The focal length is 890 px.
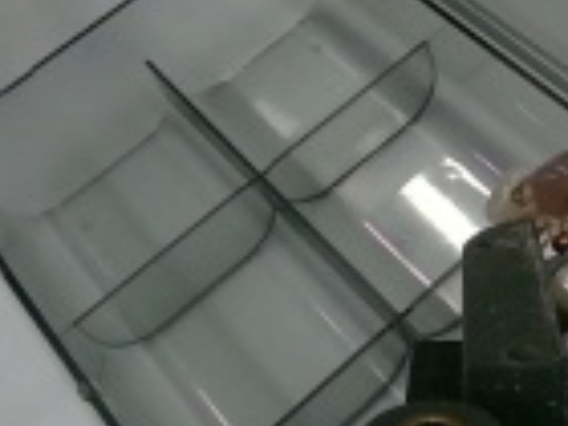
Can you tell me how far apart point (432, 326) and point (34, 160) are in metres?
0.128

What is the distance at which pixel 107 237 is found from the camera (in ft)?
0.910

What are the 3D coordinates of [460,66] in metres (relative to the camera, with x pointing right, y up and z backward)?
(0.052, 0.043, -0.257)

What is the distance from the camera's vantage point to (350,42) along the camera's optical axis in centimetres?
28.6

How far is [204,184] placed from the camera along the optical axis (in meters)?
0.275

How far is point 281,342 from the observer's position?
239mm

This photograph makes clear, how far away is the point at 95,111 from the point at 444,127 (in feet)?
0.331

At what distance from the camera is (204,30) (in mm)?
281

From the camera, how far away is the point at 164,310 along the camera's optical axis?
0.830 ft

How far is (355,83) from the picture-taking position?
0.906ft

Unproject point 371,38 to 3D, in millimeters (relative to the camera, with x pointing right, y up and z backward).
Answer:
(28, 55, -283)

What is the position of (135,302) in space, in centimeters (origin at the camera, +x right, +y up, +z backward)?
(-3.7, -2.3, -24.4)

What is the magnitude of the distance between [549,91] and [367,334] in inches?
3.08

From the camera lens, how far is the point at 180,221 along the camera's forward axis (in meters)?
0.271

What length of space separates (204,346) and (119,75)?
0.274 feet

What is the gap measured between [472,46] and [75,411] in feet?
0.490

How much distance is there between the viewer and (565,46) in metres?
0.258

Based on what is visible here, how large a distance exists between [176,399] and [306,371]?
3.5 centimetres
